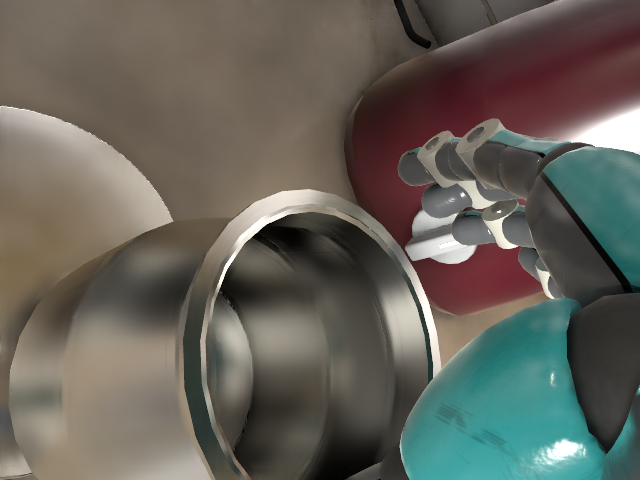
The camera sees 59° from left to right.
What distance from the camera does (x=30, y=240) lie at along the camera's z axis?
17.2 cm

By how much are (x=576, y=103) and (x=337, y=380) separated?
19.4 centimetres

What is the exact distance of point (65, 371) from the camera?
0.12 m

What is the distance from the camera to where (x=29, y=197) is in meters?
0.17

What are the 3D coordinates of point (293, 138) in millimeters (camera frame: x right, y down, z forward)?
(-16, -61, 338)

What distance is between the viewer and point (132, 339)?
0.11m

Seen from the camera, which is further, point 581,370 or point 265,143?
point 265,143

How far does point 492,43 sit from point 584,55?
0.190 ft

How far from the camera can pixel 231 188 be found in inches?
11.70

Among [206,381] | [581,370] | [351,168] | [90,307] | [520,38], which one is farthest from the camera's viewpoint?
[351,168]

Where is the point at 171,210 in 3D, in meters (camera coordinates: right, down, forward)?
(-0.071, -0.014, 0.270)

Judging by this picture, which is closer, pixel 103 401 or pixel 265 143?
pixel 103 401

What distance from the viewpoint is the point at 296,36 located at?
0.36m

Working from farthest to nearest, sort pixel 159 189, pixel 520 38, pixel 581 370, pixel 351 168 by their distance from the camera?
1. pixel 351 168
2. pixel 520 38
3. pixel 159 189
4. pixel 581 370

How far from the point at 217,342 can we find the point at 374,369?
0.07 meters

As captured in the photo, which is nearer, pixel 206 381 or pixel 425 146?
pixel 206 381

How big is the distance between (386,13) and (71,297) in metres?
0.38

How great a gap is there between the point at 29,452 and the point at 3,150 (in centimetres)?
9.0

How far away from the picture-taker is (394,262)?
138 millimetres

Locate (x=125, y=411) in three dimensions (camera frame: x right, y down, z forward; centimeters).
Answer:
(-3.8, 3.3, 10.9)

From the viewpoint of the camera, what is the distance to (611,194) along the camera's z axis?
0.221ft

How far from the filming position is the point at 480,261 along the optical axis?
33.8 centimetres

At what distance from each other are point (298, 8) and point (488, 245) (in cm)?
19.7
